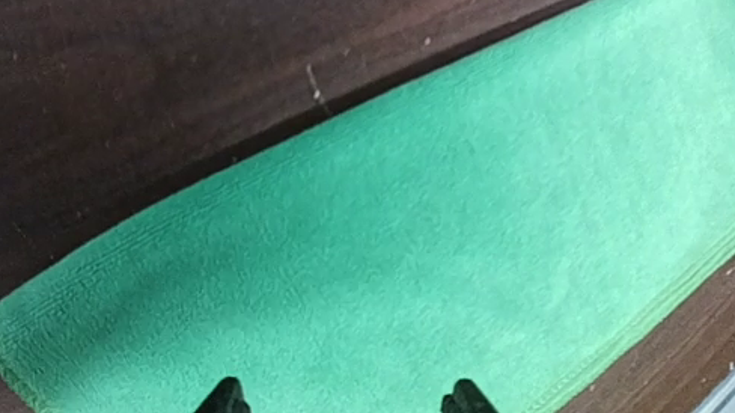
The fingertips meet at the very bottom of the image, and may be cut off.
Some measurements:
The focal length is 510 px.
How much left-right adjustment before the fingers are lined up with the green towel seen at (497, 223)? 55mm to the right
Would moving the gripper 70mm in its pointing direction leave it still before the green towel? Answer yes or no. yes
